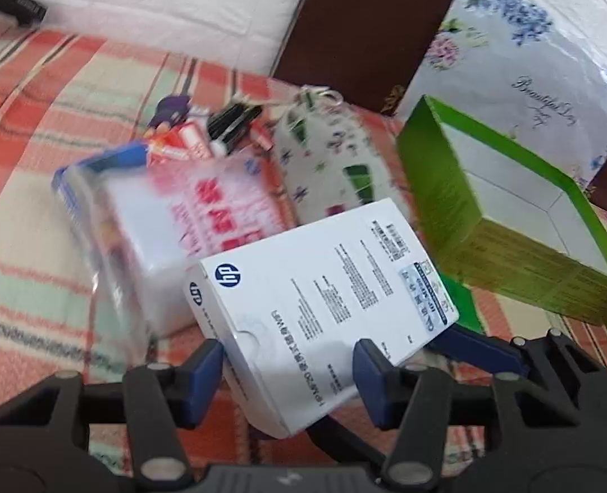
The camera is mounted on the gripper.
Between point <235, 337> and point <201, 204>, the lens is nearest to point <235, 337>.
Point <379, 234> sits 6.9 inches from the camera.
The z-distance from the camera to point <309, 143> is 11.6 inches.
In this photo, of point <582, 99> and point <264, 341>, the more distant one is point <582, 99>.
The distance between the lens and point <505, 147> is 18.7 inches.
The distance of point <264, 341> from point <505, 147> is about 18.0 inches.
